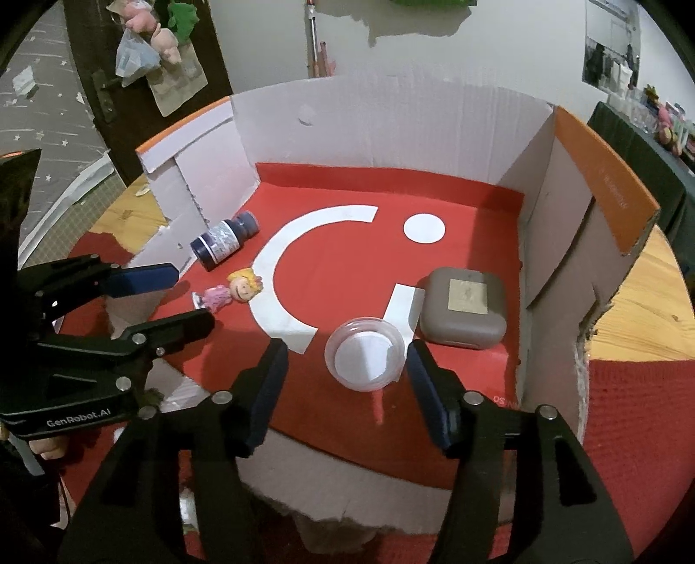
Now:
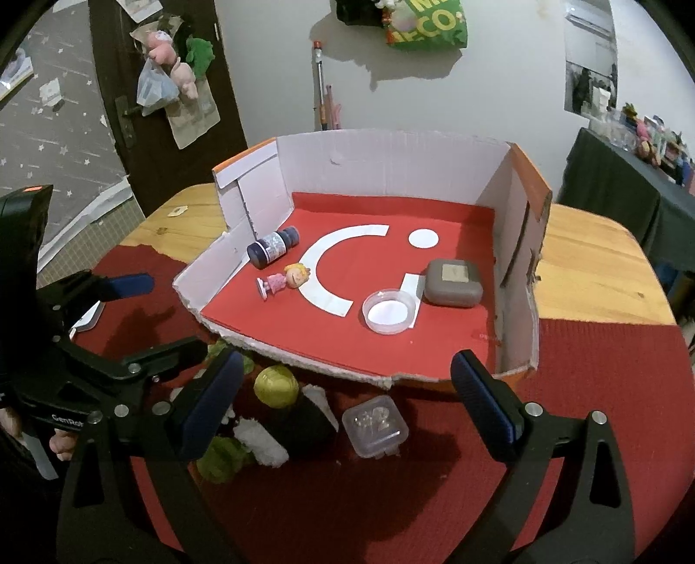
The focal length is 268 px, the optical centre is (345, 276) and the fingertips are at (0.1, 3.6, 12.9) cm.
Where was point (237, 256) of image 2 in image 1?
[184, 253]
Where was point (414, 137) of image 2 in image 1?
[410, 89]
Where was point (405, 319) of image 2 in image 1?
[387, 368]
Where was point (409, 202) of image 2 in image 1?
[406, 176]
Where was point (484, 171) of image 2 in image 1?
[513, 138]
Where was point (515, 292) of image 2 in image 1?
[552, 331]
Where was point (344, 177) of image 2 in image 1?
[319, 141]
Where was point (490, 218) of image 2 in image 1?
[517, 203]
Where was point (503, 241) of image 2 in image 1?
[534, 238]
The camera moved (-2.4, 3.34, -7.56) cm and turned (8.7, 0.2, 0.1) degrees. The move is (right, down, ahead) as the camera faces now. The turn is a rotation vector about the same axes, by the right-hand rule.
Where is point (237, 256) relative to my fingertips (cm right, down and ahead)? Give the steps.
Same point in image 1: (184, 253)
Lens distortion: too large to triangulate
Depth by eye ≈ 28.2 cm
Right of the camera ≈ -12.0 cm
Down from the camera ≈ -2.2 cm
From the fingertips = (right, down, depth) - fingertips = (-12.0, -2.2, 28.2) - (0.1, 3.6, 12.9) = (-12.1, -5.8, 15.3) cm
Would closing now pinch that exact spot? no
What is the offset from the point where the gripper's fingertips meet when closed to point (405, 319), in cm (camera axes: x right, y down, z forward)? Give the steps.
Same point in image 1: (387, 368)
Lens distortion: small
Corrected for the turn = (387, 368) rotated by (-8.7, -0.2, -0.1) degrees = (389, 416)
Parallax in y = 416 - 319 = 97 px
Pixels from centre = 416 - 276 = 140 px
Depth = (focal length * move down - pixels from centre * move ahead) / parallax = (268 * 3.34 - 140 * (-7.56)) / 97 = (895.12 - (-1058.4)) / 97 = 1953.52 / 97 = 20.1 cm
Right of the camera ≈ 4.7 cm
Down from the camera ≈ 3.4 cm
From the fingertips = (right, down, depth) - fingertips = (4.7, 3.4, 20.1) - (0.1, 3.6, 12.9) = (4.6, -0.2, 7.2) cm
Would closing now pinch that exact spot? no
